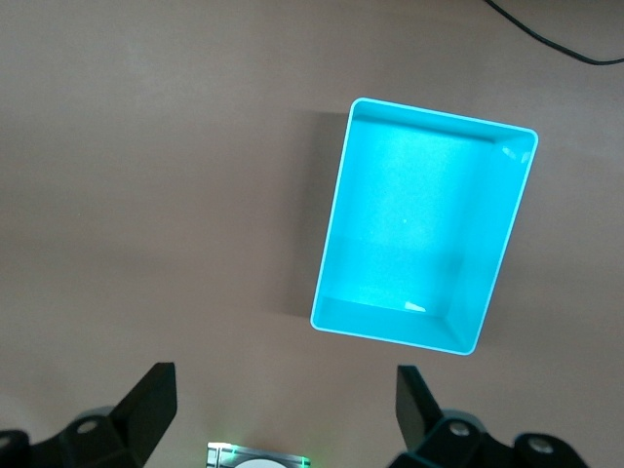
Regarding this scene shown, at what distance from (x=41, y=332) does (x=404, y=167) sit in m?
0.694

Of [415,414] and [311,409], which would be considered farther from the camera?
[311,409]

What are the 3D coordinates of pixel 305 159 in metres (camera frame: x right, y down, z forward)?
(-0.013, -0.118, 0.585)

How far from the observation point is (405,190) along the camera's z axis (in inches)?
23.18

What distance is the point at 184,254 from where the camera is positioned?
0.628 meters

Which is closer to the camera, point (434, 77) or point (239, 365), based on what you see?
point (434, 77)

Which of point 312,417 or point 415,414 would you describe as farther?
point 312,417

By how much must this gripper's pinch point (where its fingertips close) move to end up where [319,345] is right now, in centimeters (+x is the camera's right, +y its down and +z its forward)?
(2.0, 13.2, 49.4)

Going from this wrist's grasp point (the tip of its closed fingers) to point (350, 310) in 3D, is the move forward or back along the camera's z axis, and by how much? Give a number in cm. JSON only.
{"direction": "forward", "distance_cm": 43.8}

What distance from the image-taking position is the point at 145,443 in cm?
12.3

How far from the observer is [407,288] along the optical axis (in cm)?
62.4

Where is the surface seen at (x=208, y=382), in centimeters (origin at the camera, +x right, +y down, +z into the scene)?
(-19.3, 26.7, 68.3)

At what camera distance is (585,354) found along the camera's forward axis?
64.3cm

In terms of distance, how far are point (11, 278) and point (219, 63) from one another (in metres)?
0.516

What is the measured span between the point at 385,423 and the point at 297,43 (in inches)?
26.00

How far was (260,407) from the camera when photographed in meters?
0.691

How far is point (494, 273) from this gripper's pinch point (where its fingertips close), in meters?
0.429

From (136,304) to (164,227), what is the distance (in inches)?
5.92

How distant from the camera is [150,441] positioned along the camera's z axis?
0.127 meters

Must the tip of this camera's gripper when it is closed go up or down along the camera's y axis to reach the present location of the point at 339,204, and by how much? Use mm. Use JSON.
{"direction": "up", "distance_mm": 109}

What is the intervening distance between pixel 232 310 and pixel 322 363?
0.183 meters

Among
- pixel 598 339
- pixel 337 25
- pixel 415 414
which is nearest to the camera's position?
pixel 415 414

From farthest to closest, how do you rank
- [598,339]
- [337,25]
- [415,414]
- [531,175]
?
[598,339]
[531,175]
[337,25]
[415,414]

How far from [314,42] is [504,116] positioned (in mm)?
303

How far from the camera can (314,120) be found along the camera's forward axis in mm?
572

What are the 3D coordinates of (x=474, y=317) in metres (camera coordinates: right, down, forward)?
(0.231, 0.118, 0.542)

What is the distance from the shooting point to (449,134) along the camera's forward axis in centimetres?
56.6
